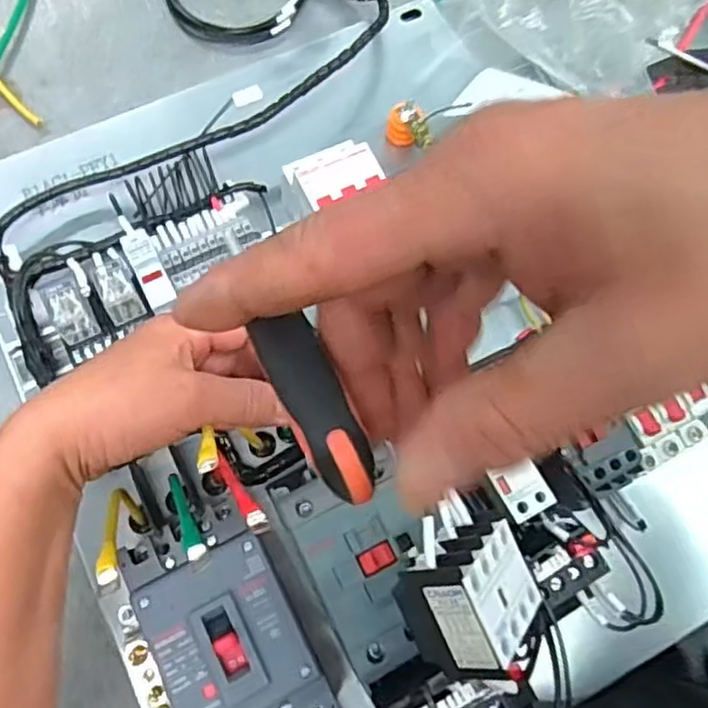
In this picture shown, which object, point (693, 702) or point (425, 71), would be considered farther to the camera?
point (425, 71)

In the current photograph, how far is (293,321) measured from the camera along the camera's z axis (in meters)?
0.194

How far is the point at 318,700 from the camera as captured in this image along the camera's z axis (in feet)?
1.239

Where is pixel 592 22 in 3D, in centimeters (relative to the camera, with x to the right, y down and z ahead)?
(17.9, -25.1, 51.7)

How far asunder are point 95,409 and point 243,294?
18.0cm

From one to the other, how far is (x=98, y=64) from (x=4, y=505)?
392 mm

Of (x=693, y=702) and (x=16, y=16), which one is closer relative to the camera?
(x=693, y=702)

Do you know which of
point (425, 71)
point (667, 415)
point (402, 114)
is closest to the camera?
point (667, 415)

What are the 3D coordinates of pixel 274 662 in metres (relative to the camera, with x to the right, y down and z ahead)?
(-0.042, 0.157, 0.365)

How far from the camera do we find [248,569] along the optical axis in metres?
0.377

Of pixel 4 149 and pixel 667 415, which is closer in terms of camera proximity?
pixel 667 415

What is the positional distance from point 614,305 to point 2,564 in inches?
10.98

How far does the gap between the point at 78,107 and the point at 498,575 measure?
1.517 feet

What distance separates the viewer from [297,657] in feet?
1.206

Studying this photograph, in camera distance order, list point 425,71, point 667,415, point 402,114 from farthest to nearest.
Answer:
point 425,71
point 402,114
point 667,415

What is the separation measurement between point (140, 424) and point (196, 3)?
40.6cm

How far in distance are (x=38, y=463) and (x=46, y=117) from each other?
1.089 ft

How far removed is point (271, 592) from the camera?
0.376m

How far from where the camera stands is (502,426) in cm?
16.2

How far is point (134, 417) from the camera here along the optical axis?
325 millimetres

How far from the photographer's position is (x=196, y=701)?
0.358m

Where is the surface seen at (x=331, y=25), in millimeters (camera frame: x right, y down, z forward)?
(-20, -281, 570)

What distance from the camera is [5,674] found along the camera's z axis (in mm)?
298
